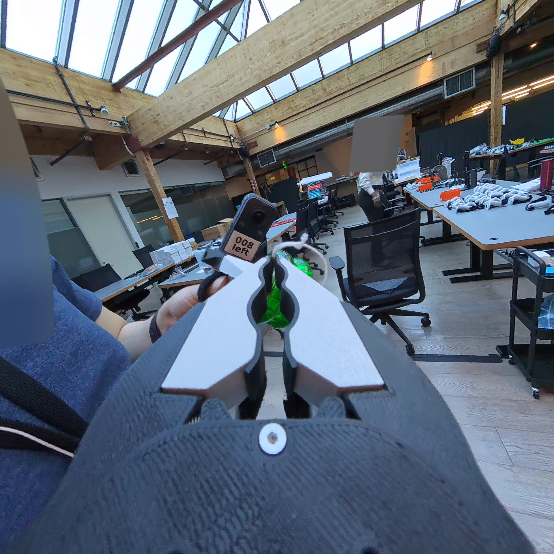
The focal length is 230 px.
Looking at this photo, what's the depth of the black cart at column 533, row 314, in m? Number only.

1.048

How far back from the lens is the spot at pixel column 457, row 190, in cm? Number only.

220.4

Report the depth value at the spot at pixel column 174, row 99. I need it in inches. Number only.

158.8

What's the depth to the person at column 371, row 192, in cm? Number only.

270.0

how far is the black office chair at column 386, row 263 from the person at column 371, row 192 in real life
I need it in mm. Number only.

1536

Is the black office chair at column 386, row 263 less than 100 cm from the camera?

No.

